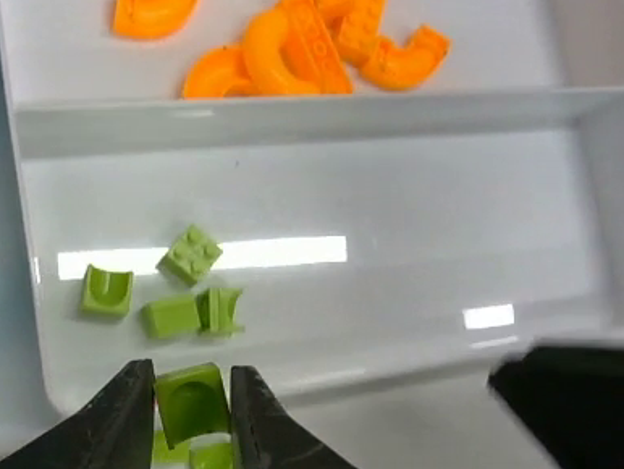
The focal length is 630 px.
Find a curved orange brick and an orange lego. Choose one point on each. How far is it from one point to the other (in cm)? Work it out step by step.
Curved orange brick: at (393, 67), depth ≈ 26.6 cm
Orange lego: at (156, 13), depth ≈ 24.1 cm
Difference in the image plane ≈ 9.8 cm
Depth difference = 26.6 - 24.1 = 2.5 cm
Total distance = √(difference in the image plane² + depth difference²) = √(9.8² + 2.5²) = 10.1 cm
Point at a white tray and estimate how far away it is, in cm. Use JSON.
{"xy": [484, 212], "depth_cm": 27.9}
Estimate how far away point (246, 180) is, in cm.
25.0
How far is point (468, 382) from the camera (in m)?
0.269
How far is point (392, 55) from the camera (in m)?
0.266
